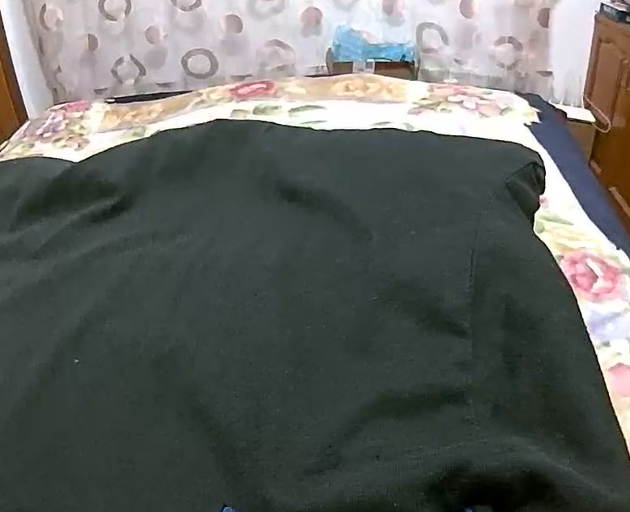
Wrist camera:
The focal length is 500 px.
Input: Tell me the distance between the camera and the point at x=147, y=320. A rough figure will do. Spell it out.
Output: Twenty centimetres
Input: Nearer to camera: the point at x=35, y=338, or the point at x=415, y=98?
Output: The point at x=35, y=338
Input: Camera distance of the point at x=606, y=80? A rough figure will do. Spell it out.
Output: One hundred fifty-six centimetres
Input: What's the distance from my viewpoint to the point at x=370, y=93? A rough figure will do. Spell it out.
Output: One hundred twenty-three centimetres
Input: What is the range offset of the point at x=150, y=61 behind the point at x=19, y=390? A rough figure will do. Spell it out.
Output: One hundred seventy-four centimetres
